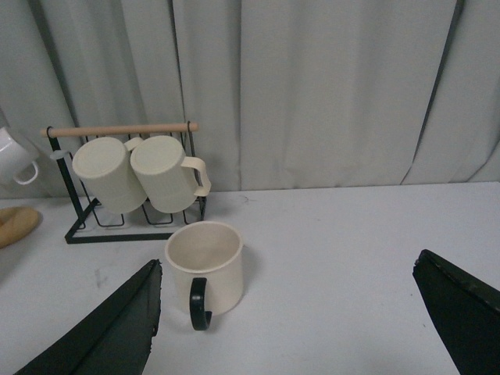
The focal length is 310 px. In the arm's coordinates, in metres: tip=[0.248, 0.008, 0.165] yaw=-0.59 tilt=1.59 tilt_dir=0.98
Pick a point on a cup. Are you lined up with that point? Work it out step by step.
Cup: at (204, 250)
Spot straight below the gripper: below the image
Error right in the image ≈ -0.079 m
Error up in the image ≈ 0.266 m
Image right, in the arm's axes = (cos(yaw), sin(yaw)) = (cos(-0.59), sin(-0.59)) = (0.831, -0.556)
Image up, in the arm's axes = (-sin(yaw), cos(yaw)) = (0.556, 0.831)
Move = error right × image right + error up × image up = -0.079 × (0.831, -0.556) + 0.266 × (0.556, 0.831) = (0.082, 0.265) m
New position = tip + move = (0.248, 0.008) + (0.082, 0.265) = (0.330, 0.273) m
Length of the move = √(0.082² + 0.265²) = 0.277 m
Lined up (within 0.02 m)? 0.277 ≥ 0.02, so no
